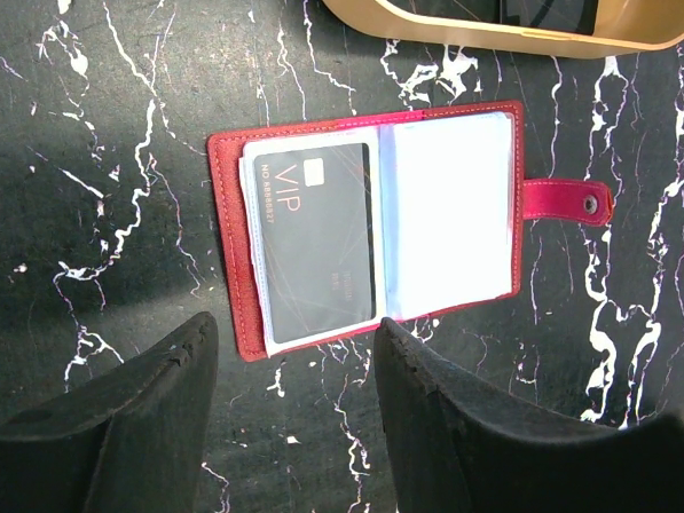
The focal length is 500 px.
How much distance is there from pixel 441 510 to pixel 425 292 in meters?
0.177

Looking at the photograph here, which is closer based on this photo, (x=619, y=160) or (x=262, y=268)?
(x=262, y=268)

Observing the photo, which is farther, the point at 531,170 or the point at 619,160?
the point at 619,160

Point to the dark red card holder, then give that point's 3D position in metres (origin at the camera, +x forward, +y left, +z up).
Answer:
(449, 210), at (0.246, -0.052, 0.022)

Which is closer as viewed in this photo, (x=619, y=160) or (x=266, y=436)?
(x=266, y=436)

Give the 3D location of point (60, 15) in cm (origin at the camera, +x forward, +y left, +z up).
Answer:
(17.0, 10.1, 8.7)

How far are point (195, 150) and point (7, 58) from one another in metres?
0.073

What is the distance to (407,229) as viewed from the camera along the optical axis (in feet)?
0.786

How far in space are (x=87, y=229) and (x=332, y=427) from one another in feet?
0.517

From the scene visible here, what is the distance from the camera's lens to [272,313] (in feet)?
0.723

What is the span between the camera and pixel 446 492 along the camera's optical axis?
7.6 centimetres

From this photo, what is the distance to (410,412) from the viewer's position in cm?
9.8

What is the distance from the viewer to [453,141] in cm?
23.8

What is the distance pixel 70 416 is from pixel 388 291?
0.185m

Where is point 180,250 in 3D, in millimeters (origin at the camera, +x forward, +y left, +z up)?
(208, 69, 3)

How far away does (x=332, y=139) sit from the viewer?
0.215 metres

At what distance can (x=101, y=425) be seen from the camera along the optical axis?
0.065 m

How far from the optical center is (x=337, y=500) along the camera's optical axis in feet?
0.904
